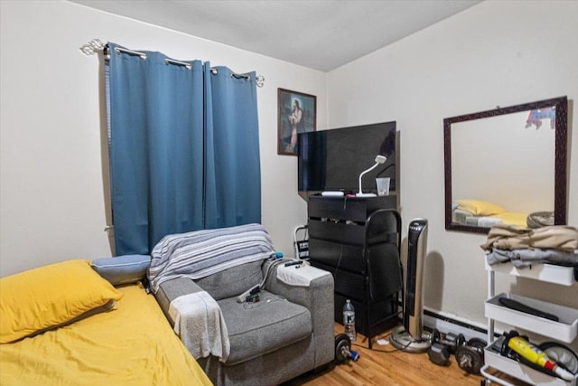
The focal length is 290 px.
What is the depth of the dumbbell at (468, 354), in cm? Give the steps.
Edge pixels: (473, 337), (473, 374)
Real size ≈ 24.0 cm
Apparent size = 374 - 337 = 37 px
Distance = focal length · real size / apparent size = 290 · 24.0 / 37 = 188.1 cm
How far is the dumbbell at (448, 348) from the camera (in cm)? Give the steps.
Edge pixels: (449, 332), (442, 366)
Real size ≈ 24.0 cm
Apparent size = √((449 - 442)² + (366 - 332)²) = 35 px
Distance = focal length · real size / apparent size = 290 · 24.0 / 35 = 198.9 cm
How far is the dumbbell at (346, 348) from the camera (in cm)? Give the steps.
Edge pixels: (343, 333), (343, 362)
Real size ≈ 20.2 cm
Apparent size = 362 - 333 = 29 px
Distance = focal length · real size / apparent size = 290 · 20.2 / 29 = 202.0 cm
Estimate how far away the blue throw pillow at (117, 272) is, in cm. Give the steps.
Edge pixels: (92, 267), (150, 259)
Real size ≈ 39.6 cm
Apparent size = √((150 - 92)² + (267 - 259)²) = 59 px
Distance = focal length · real size / apparent size = 290 · 39.6 / 59 = 194.6 cm
